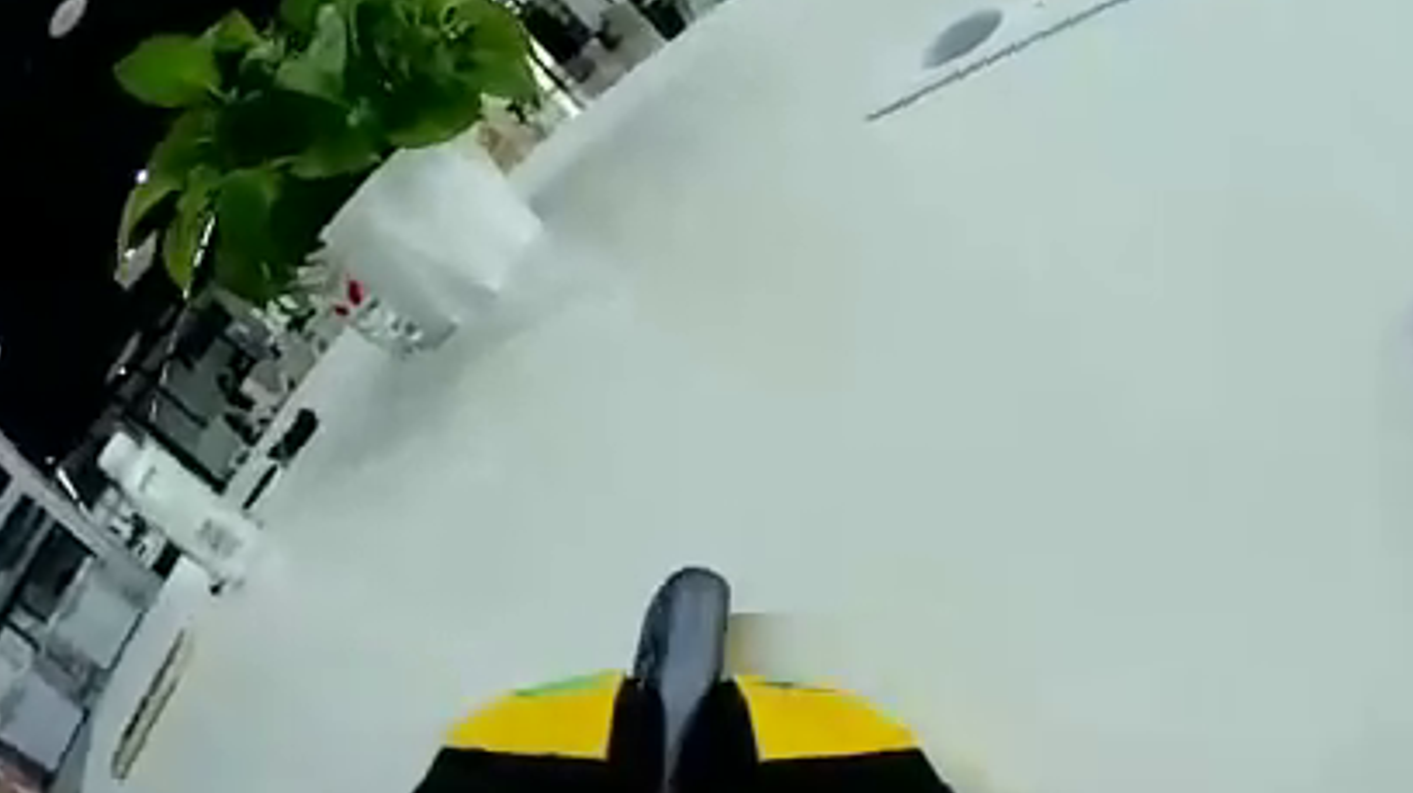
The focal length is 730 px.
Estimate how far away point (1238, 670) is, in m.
0.065
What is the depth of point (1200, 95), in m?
0.137
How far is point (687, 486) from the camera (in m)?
0.189
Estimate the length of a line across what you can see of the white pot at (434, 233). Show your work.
True size: about 14.1 cm
Edges: (374, 297), (502, 169)
Size in pixels = sqrt((502 - 374)^2 + (297 - 169)^2) = 181 px
